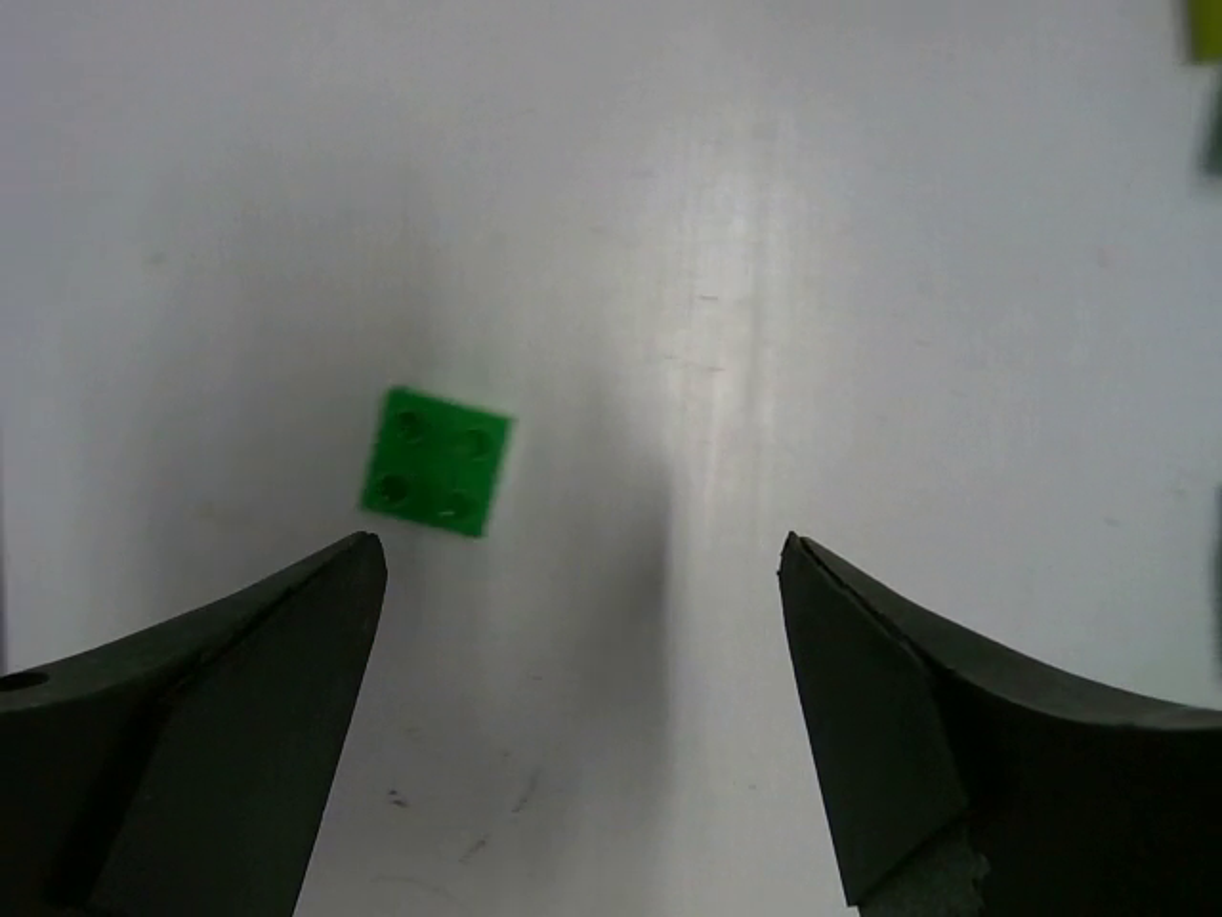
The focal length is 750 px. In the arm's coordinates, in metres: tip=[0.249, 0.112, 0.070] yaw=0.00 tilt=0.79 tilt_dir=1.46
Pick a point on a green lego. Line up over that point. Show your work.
Green lego: at (440, 449)
Spot straight below the gripper: (564, 506)
Offset right in the picture ~ -0.032 m
Offset up in the picture ~ 0.017 m
Picture right, in the arm's axes = (cos(yaw), sin(yaw)) = (cos(0.00), sin(0.00)) = (1.000, 0.000)
Picture up, in the arm's axes = (-sin(yaw), cos(yaw)) = (0.000, 1.000)
Move = offset right * picture right + offset up * picture up = -0.032 * (1.000, 0.000) + 0.017 * (0.000, 1.000) = (-0.032, 0.017) m
New position = tip + move = (0.249, 0.112) + (-0.032, 0.017) = (0.217, 0.129) m
Length of the move = sqrt((-0.032)**2 + 0.017**2) = 0.036 m
Lined up before moving (within 0.02 m)? 0.036 >= 0.02, so no
